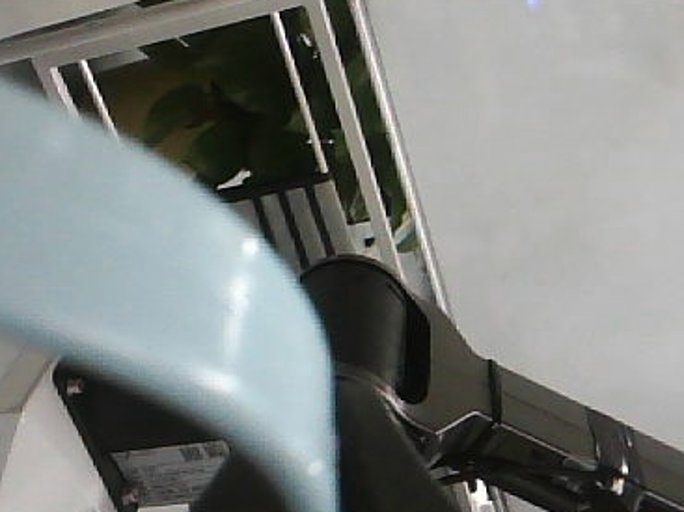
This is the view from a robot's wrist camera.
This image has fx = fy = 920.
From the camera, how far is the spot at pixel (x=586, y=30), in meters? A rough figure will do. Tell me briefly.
The spot at pixel (x=586, y=30) lies at roughly 1.08m from the camera.

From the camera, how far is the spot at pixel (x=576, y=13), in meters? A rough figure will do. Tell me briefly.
The spot at pixel (x=576, y=13) lies at roughly 1.08m from the camera.

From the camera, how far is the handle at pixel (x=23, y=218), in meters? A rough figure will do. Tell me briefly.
The handle at pixel (x=23, y=218) lies at roughly 0.06m from the camera.

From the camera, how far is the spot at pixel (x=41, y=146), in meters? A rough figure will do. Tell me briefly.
The spot at pixel (x=41, y=146) lies at roughly 0.07m from the camera.

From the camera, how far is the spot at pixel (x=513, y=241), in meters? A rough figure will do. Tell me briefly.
The spot at pixel (x=513, y=241) lies at roughly 1.19m from the camera.

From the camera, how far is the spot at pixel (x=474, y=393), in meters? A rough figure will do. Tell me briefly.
The spot at pixel (x=474, y=393) lies at roughly 0.45m from the camera.

